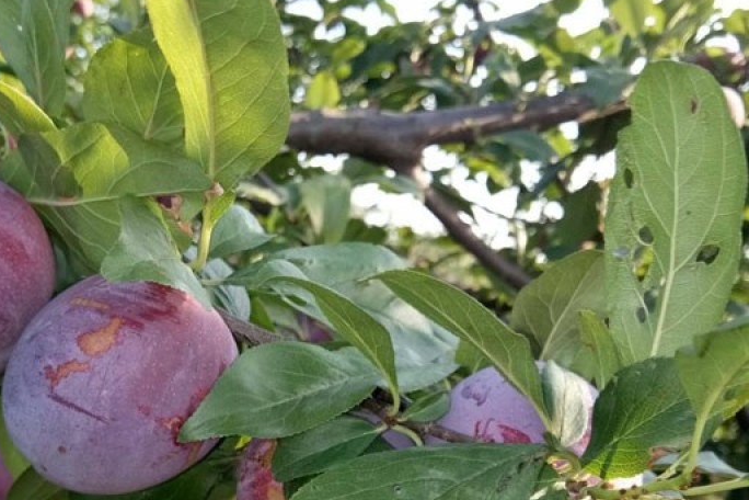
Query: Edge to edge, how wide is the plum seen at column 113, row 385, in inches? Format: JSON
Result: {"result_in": 2.0}
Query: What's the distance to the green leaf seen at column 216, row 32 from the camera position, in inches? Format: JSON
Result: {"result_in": 12.6}
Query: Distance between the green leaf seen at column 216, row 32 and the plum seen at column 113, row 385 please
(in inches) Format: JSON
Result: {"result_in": 3.3}
